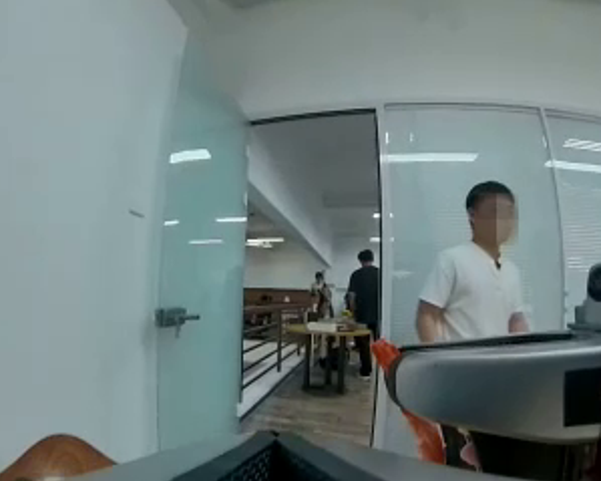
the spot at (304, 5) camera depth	2.17 metres
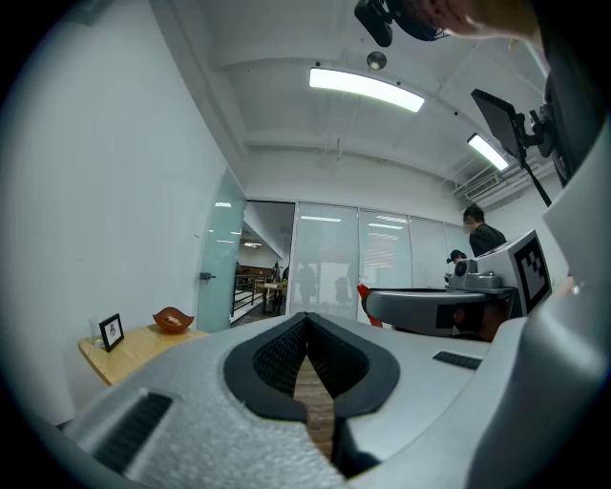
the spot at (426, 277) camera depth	2.27 metres
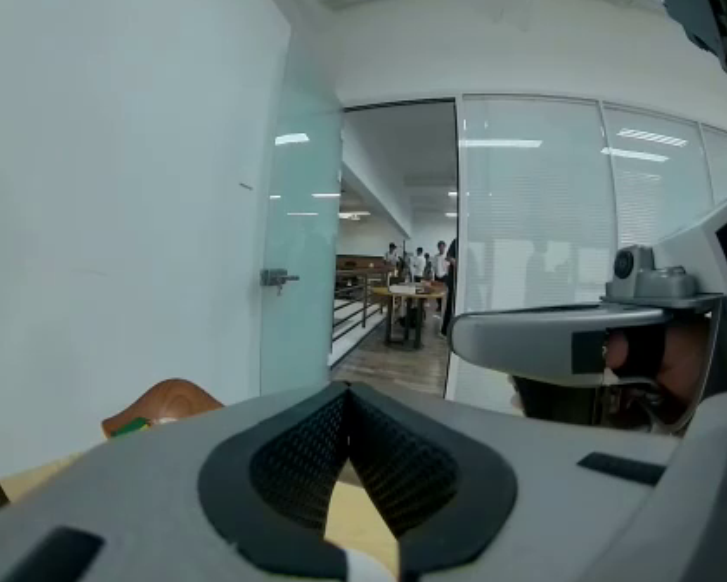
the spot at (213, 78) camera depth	0.71 metres
